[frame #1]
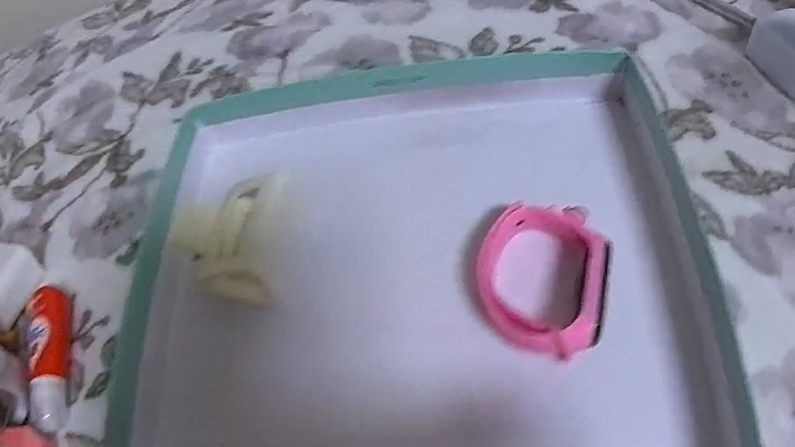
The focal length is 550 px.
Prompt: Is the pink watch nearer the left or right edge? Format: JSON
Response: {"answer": "right"}

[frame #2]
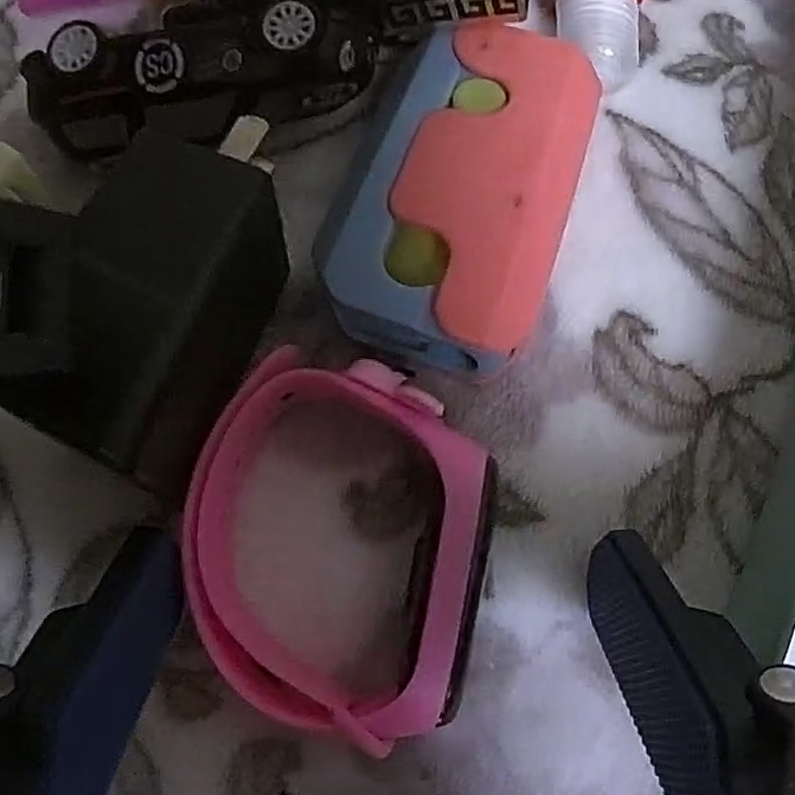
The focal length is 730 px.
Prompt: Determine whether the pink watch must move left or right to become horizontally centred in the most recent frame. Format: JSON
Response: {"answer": "right"}

